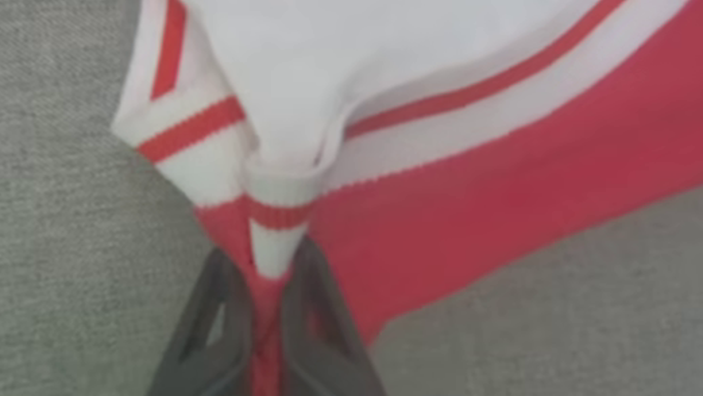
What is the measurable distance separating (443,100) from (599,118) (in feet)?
0.120

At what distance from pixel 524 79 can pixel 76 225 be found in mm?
95

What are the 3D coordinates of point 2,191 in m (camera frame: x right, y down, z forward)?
(-0.068, -0.002, 0.122)

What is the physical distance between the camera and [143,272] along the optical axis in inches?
4.99

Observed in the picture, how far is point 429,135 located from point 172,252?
0.056 meters

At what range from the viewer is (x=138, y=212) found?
128 mm

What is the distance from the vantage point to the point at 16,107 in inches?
4.94

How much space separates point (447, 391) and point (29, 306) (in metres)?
0.086

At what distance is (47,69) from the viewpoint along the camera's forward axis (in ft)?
0.421

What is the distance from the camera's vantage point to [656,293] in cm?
15.5

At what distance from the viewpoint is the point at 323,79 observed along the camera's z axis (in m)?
0.118

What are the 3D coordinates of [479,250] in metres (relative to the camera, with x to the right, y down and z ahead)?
(0.027, 0.011, 0.143)

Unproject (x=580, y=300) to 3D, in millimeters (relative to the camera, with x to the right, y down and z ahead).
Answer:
(50, 23, 150)

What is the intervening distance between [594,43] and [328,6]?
5.8 cm

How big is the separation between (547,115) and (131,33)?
8.8 centimetres

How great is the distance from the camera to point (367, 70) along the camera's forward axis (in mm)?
123

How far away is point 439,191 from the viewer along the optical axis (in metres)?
0.136

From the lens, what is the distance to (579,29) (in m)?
0.143
